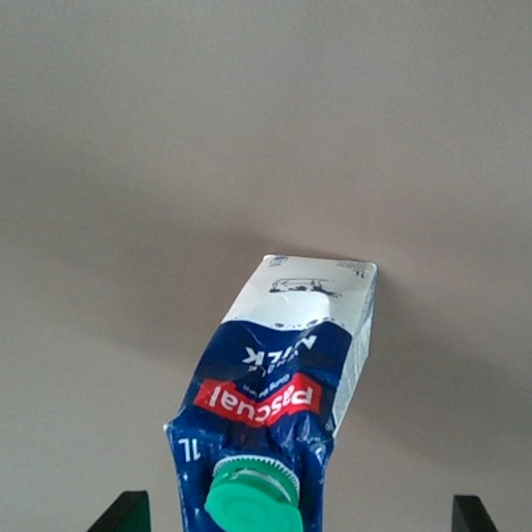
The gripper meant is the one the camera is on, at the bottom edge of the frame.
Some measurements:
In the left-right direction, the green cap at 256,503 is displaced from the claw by 0.016 m left.
